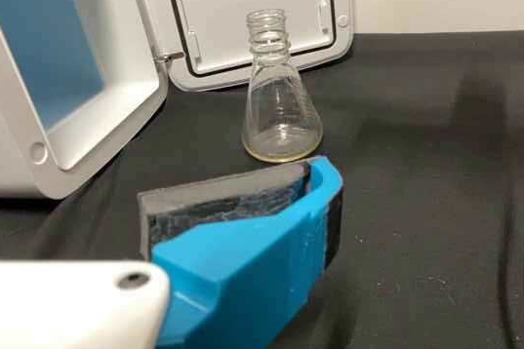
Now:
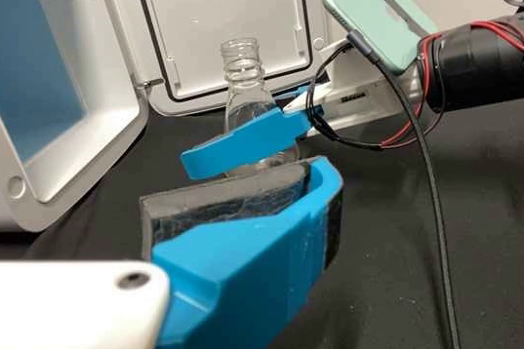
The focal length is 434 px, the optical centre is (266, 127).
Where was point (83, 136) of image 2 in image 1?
[103, 108]
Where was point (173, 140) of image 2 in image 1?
[192, 115]
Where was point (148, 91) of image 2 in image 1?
[168, 65]
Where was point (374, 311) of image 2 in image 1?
[402, 289]
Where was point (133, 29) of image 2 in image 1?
[155, 1]
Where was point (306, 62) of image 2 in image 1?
[330, 40]
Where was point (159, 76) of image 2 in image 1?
[180, 50]
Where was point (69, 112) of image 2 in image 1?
[90, 84]
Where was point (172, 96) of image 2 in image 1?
[192, 71]
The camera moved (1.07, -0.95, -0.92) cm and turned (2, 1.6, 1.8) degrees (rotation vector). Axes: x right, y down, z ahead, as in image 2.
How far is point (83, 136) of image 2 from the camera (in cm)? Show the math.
Match in image 1: (103, 108)
Lens distortion: small
With the camera's turn undone = (103, 108) rotated by (-2, -1.6, -1.8) degrees = (89, 128)
Disparity in y = 128 - 136 = -8 px, too small to triangulate
Depth ~ 52.7 cm
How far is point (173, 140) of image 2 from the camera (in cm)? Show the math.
Match in image 1: (192, 115)
Lens distortion: small
With the camera's turn undone = (192, 115) rotated by (-2, -1.6, -1.8) degrees = (179, 133)
Disparity in y = 133 - 140 = -7 px, too small to triangulate
Depth ~ 54.0 cm
